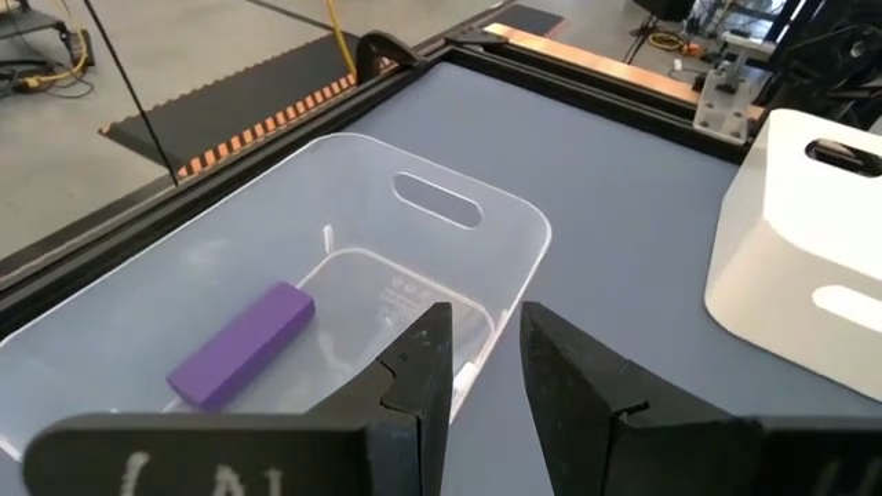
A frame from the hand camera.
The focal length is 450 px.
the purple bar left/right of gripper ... Left
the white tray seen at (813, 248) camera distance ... 0.226 m
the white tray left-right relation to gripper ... Right
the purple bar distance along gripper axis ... 0.094 m
